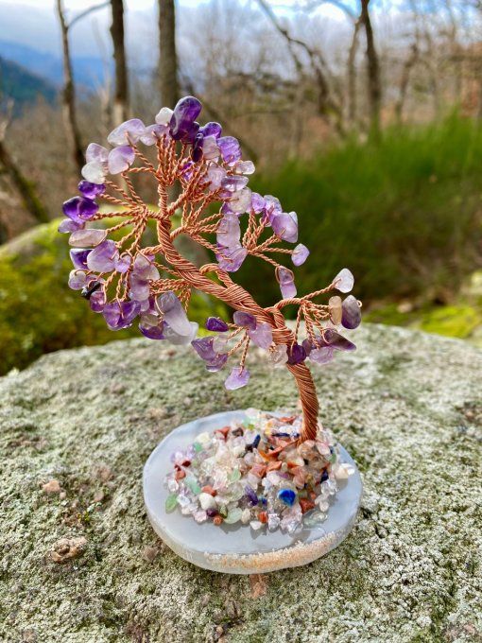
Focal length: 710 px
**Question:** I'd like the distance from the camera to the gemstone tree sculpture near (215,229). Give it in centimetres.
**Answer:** 24.6 cm

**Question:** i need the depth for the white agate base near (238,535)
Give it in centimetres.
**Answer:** 26.1 cm

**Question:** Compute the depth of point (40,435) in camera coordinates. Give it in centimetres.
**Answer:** 33.3 cm

